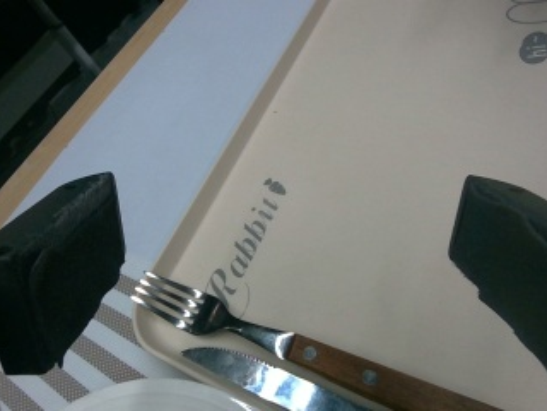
straight-line distance the surface at column 518, row 148 to the surface at column 358, row 122 - 97 mm
the surface at column 436, row 377/the surface at column 518, row 148 closer to camera - The surface at column 436, row 377
distance between the surface at column 315, row 259 and the surface at column 436, row 377 - 81 mm
